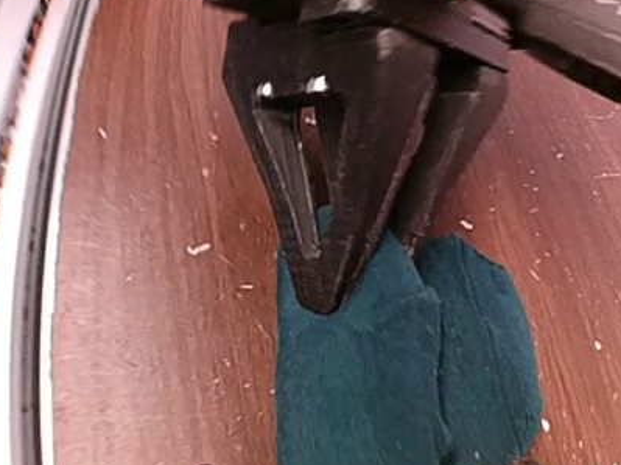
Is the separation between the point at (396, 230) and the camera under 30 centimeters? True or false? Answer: true
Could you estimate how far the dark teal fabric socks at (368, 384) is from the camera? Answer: 13.7 centimeters
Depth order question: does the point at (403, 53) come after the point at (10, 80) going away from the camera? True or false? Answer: false
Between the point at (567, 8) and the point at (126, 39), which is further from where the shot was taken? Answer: the point at (126, 39)
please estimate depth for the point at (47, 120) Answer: 20.0 centimeters
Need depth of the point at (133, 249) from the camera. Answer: 17.8 centimeters
